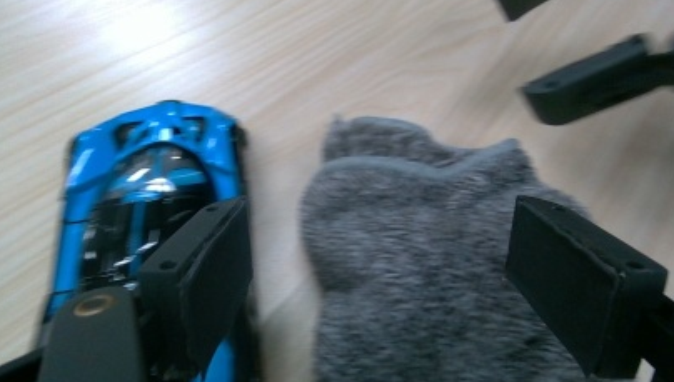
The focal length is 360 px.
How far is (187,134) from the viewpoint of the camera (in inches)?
6.09

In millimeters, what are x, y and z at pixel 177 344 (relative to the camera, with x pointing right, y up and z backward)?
(-29, -28, -65)

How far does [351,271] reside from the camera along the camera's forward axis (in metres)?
0.114

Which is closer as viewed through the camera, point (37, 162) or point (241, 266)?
point (241, 266)

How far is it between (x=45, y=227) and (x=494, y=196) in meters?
0.186

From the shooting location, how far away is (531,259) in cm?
8.1

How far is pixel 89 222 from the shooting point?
5.01 inches

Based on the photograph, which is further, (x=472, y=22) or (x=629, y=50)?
(x=472, y=22)

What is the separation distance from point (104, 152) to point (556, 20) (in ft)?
0.947

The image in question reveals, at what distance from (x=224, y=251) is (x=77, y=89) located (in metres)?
0.168

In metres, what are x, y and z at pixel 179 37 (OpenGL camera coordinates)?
(-0.092, 0.090, -0.214)

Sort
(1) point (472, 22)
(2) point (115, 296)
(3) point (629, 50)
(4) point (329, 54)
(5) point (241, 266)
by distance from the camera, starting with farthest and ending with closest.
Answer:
(1) point (472, 22) > (4) point (329, 54) > (3) point (629, 50) > (5) point (241, 266) > (2) point (115, 296)

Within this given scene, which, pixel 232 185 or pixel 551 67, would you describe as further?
pixel 551 67

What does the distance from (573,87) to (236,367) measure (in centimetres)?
14.5

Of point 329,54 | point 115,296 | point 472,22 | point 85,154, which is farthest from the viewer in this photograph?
point 472,22

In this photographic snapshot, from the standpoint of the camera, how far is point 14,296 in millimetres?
139

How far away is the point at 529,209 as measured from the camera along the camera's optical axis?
0.276ft

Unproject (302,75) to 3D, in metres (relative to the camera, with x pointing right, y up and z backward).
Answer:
(-0.019, 0.065, -0.207)

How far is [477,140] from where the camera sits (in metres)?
0.192

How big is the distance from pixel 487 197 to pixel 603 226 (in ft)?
0.254

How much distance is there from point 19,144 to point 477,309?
0.693 feet

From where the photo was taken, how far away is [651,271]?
2.29 inches

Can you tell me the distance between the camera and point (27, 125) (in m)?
0.177
